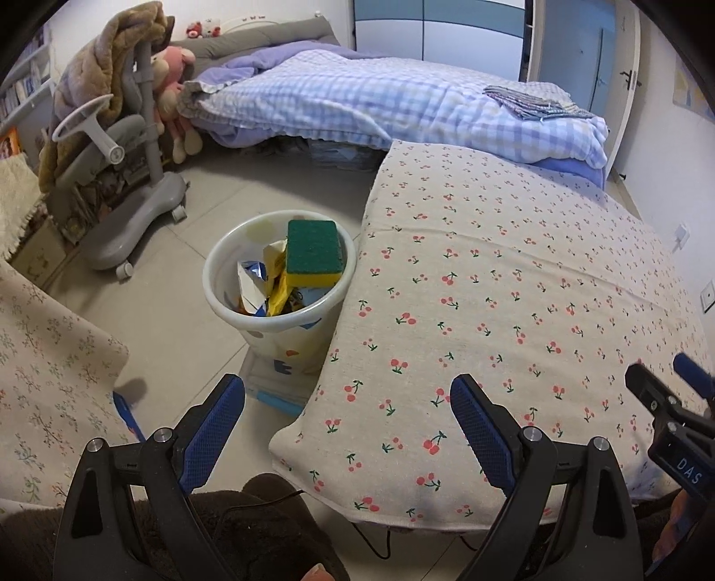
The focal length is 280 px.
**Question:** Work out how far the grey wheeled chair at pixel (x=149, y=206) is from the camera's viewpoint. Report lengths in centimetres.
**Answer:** roughly 81.1cm

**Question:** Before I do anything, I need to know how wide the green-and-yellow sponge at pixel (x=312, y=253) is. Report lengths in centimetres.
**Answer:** roughly 6.0cm

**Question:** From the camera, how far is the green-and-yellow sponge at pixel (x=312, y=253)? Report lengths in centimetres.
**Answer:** roughly 29.0cm

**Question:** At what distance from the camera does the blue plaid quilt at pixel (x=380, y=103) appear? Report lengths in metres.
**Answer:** roughly 0.557m

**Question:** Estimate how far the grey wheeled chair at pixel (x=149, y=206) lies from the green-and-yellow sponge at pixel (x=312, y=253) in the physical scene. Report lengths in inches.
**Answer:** roughly 37.6in

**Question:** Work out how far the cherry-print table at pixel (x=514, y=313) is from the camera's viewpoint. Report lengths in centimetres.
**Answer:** roughly 23.1cm

